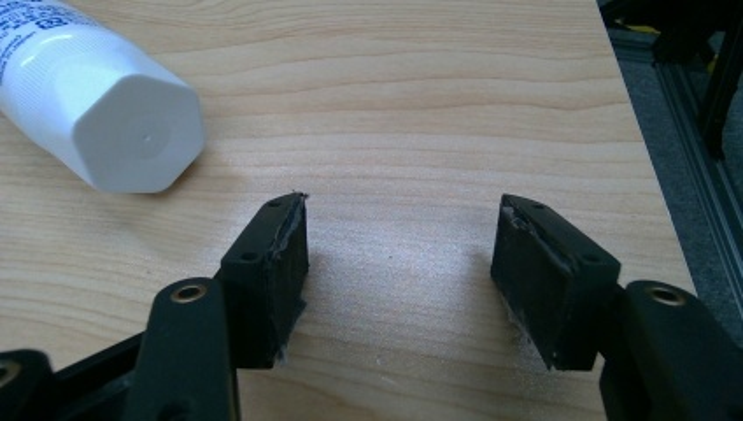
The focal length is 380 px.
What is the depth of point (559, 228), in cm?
7.6
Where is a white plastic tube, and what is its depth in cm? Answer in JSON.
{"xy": [97, 102], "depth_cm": 8.8}
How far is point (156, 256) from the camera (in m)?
0.112
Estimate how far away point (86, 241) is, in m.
0.114
